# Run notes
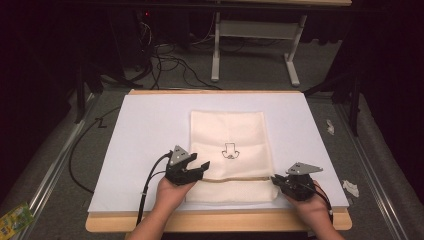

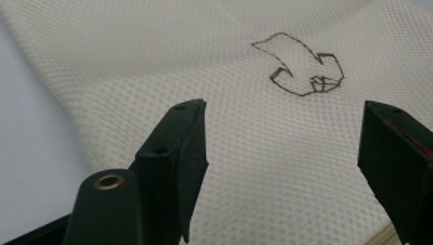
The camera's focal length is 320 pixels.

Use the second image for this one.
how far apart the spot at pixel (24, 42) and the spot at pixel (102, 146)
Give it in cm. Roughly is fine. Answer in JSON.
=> {"answer_cm": 10}
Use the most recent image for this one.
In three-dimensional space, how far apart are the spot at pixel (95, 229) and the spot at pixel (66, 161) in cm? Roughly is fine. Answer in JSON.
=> {"answer_cm": 12}
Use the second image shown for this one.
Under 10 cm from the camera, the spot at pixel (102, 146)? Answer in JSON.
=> {"answer": false}
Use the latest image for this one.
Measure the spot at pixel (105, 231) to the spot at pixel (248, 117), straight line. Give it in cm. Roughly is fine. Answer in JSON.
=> {"answer_cm": 13}
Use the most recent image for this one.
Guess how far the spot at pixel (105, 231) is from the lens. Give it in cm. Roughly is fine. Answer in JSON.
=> {"answer_cm": 6}
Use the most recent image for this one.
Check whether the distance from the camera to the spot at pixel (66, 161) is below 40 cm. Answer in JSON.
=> {"answer": true}
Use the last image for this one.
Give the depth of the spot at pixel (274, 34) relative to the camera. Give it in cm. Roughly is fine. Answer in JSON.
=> {"answer_cm": 24}
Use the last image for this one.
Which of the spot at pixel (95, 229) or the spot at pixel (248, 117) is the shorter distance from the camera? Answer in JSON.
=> {"answer": "spot at pixel (95, 229)"}
